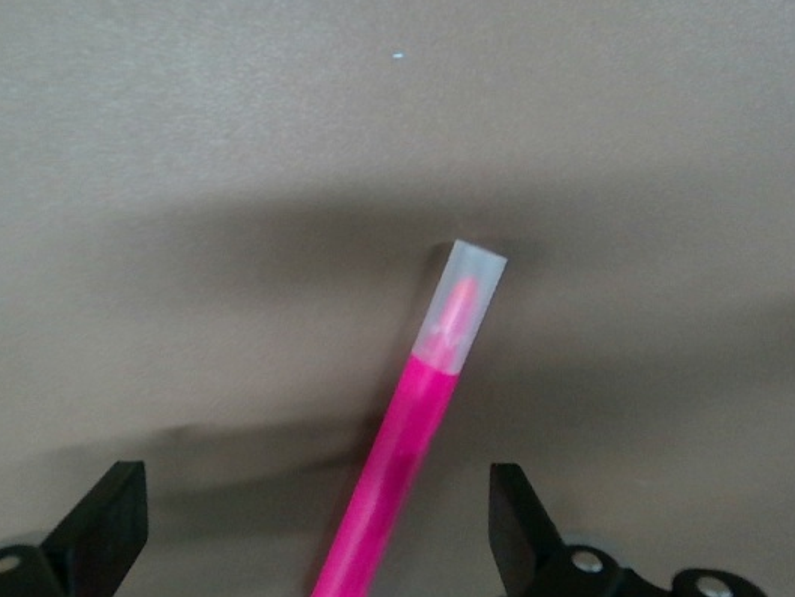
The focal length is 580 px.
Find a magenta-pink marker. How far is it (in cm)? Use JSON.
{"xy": [405, 468], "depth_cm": 16.1}
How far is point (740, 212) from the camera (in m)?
0.17
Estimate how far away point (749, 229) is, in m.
0.17
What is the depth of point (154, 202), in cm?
15.8
